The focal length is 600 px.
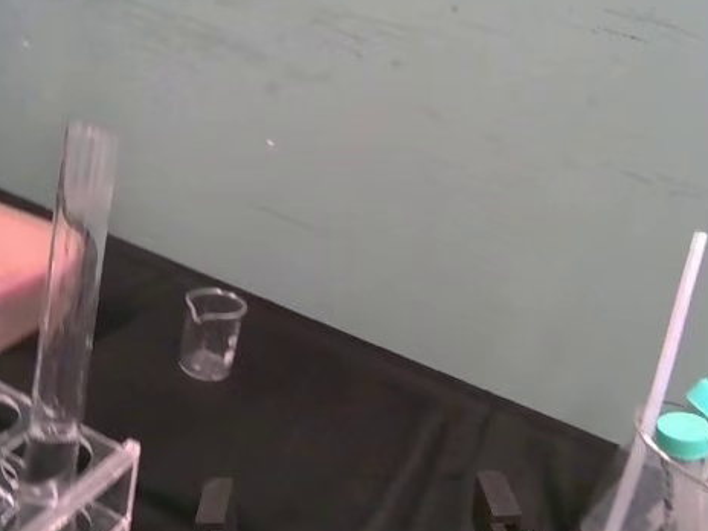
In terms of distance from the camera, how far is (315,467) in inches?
13.65

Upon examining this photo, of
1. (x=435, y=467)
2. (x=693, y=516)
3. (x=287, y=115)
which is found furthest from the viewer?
(x=287, y=115)

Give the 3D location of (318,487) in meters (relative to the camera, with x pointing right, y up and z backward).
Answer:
(-0.020, -0.125, -0.333)

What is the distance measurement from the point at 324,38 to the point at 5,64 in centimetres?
50.6

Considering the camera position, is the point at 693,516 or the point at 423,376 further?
the point at 423,376

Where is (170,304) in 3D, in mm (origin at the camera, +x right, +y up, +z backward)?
(-145, -31, -466)

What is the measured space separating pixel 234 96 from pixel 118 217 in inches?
10.86

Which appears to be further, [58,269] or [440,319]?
[440,319]

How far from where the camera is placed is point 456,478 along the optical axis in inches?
14.65

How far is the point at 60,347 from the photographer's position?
206mm

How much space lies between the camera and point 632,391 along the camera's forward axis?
0.730 m

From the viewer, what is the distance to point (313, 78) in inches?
28.79

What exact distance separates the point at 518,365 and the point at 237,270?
0.401m

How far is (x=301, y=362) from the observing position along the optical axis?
44.1 centimetres

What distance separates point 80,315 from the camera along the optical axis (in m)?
0.208

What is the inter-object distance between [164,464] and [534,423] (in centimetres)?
27.1

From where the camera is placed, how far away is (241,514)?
0.986 ft

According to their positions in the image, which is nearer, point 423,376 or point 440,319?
point 423,376

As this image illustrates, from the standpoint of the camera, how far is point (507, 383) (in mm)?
777

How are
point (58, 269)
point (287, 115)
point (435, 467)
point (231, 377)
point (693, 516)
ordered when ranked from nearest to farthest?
1. point (58, 269)
2. point (693, 516)
3. point (435, 467)
4. point (231, 377)
5. point (287, 115)

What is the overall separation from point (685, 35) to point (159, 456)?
616 mm

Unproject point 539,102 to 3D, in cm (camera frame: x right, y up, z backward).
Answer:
(20.0, 17.6, -66.6)

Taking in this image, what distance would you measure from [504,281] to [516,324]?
5.7 cm
